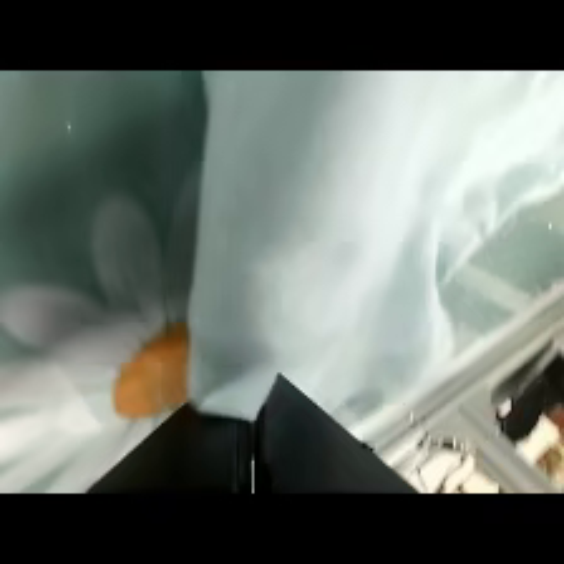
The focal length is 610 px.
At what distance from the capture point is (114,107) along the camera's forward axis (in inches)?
4.02

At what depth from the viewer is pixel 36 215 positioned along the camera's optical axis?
0.348 feet

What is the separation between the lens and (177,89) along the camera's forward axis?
10.8 centimetres

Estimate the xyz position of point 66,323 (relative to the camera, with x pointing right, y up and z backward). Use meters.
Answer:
(-0.041, -0.007, -0.128)

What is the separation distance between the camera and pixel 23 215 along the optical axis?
4.11 inches

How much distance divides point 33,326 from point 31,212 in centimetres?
2.8

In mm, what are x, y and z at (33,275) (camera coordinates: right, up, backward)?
(-43, 3, -114)

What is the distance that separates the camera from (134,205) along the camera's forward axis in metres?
0.119

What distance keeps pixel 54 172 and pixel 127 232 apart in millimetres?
23

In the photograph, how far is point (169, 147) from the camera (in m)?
0.115

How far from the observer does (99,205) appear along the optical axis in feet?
0.373

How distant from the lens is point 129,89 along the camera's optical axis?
0.102m

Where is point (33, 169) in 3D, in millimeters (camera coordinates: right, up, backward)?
(-38, 20, -100)

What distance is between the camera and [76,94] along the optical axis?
96 mm
